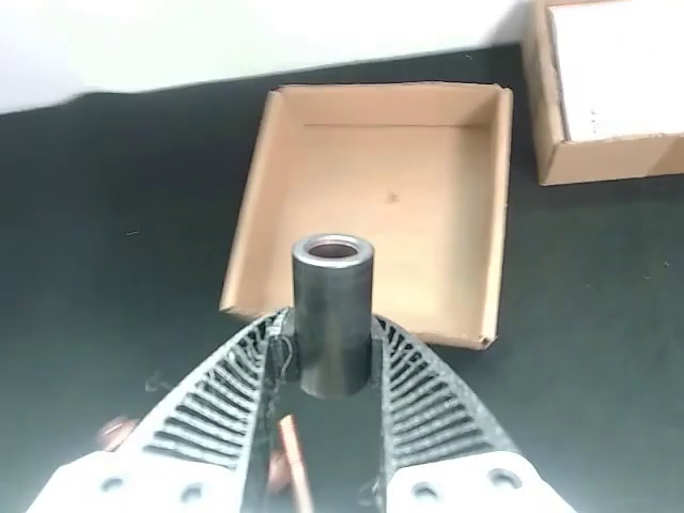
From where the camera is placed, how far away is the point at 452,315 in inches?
11.80

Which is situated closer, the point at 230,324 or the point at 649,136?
the point at 649,136

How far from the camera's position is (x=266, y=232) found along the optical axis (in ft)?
1.064

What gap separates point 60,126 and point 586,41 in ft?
1.364

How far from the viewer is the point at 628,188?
304mm

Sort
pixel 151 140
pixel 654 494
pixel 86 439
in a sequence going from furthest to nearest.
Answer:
pixel 151 140 → pixel 86 439 → pixel 654 494

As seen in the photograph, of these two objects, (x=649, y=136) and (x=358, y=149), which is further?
(x=358, y=149)

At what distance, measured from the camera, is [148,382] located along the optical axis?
1.100 ft

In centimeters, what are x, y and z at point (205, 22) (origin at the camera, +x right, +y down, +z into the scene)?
(-9.5, -16.2, 35.0)

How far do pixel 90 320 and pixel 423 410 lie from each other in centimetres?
33.0

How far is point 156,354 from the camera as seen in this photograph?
340 millimetres

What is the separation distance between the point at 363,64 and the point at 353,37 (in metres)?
0.024

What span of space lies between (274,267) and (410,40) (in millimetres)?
194

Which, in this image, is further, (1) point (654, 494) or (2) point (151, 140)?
(2) point (151, 140)

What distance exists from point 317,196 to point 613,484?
9.67 inches

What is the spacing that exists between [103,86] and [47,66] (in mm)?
42

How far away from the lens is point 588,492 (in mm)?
260

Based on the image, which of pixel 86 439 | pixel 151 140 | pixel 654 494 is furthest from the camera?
pixel 151 140

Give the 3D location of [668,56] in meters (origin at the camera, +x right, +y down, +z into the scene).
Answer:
(0.191, -0.112, 0.280)

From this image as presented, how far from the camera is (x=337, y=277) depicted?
109mm

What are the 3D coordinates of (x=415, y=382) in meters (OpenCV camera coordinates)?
(0.016, 0.028, 0.102)

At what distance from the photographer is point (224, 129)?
382 mm

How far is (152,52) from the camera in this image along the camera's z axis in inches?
14.92
